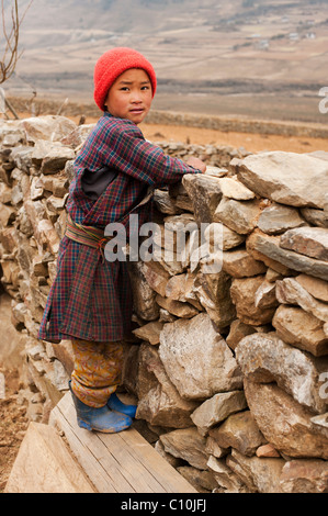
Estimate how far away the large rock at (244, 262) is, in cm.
260.9
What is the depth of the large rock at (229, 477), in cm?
285.2
